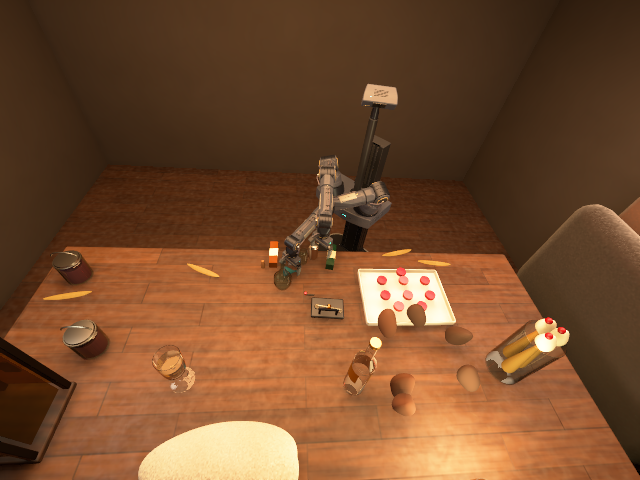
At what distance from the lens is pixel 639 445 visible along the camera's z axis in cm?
155.7

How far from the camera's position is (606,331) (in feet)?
5.661

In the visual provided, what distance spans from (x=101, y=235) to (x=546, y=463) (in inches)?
137.36

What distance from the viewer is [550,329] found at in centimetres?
125.1

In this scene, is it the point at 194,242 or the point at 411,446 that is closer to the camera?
the point at 411,446

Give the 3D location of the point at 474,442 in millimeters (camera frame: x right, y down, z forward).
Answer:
(661, 867, 1282)

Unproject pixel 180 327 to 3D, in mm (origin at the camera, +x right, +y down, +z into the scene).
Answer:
(-699, 438, 1500)

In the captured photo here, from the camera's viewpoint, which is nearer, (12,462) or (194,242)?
(12,462)

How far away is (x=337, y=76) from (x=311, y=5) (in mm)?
610

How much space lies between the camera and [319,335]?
1.542 m

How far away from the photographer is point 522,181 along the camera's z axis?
296.1cm

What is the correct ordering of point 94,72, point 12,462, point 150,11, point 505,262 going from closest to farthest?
point 12,462
point 505,262
point 150,11
point 94,72

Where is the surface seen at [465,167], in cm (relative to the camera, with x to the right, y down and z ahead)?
(186.0, -92.7, 382.9)

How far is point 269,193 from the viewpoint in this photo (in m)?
3.426

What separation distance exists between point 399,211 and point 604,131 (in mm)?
1768

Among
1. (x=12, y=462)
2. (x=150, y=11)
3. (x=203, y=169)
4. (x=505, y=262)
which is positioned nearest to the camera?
(x=12, y=462)

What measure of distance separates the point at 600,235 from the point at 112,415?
268.0 cm

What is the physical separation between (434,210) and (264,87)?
2.286m

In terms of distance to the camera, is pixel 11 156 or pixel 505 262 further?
pixel 11 156

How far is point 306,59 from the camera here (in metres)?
2.816

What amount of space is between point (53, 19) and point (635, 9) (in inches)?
172.31

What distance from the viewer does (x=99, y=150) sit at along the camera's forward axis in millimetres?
3338

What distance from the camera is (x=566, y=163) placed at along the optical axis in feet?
8.190
